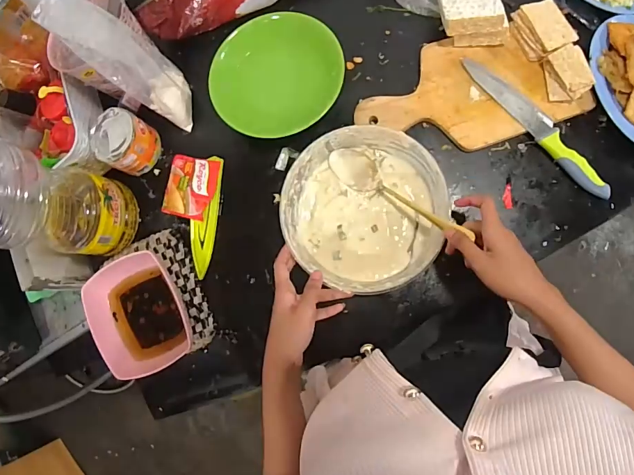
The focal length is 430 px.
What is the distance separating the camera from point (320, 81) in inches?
19.61

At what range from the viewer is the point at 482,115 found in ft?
1.60

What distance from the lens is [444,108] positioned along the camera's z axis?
497mm

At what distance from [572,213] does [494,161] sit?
12.9 cm

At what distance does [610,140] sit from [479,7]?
0.26 meters

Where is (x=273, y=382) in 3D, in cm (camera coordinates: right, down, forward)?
(-4.6, 14.6, 41.1)

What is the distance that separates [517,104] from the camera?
47.9cm

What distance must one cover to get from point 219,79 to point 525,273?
0.43m

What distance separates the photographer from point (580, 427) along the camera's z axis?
0.637 feet

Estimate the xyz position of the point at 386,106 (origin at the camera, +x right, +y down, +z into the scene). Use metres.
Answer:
(0.085, -0.164, 0.514)

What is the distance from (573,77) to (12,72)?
2.684ft

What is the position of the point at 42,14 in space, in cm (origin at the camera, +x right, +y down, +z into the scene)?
(-27.8, -20.4, 31.1)

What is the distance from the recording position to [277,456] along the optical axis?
0.39 m

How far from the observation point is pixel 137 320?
0.53m

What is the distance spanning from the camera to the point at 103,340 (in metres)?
0.49

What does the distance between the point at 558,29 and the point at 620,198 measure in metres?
0.25

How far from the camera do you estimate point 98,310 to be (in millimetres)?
508

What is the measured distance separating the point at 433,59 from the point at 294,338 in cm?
38.5
